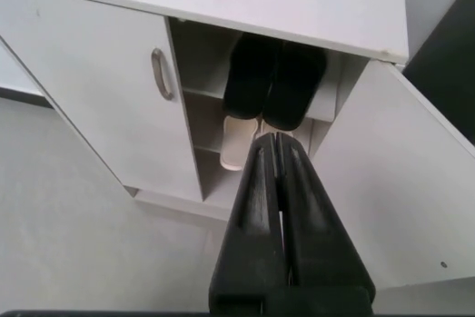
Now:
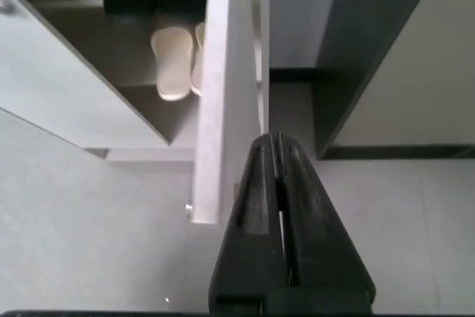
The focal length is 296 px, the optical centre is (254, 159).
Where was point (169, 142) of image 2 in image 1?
[204, 196]
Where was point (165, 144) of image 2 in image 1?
[197, 198]
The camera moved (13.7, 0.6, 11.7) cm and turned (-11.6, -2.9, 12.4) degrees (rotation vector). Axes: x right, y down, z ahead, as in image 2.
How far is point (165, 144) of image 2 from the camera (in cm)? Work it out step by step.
Same point in image 1: (197, 198)
Lens distortion: small
Corrected for the turn = (197, 198) rotated by (11.6, 2.9, -12.4) degrees = (216, 148)
Disparity in x = 216 - 165 = 51 px
Pixels from centre = 216 - 254 = -38 px
Depth = (focal length × move right - pixels from centre × move ahead) / disparity = (296 × 13.7 - (-38) × 11.7) / 51 = (4055.2 - (-444.6)) / 51 = 4499.8 / 51 = 88.2 cm
